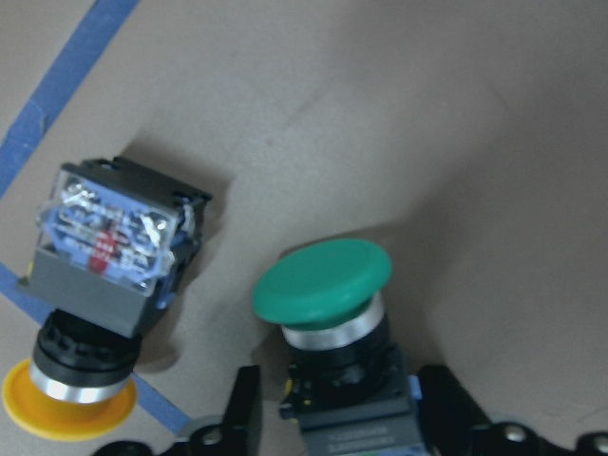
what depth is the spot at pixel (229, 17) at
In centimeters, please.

12.3 cm

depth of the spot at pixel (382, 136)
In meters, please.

0.127 m

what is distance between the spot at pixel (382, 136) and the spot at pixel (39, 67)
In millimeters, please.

105 mm

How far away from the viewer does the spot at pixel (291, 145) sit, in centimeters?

13.1 cm

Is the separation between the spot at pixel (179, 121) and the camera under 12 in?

Yes

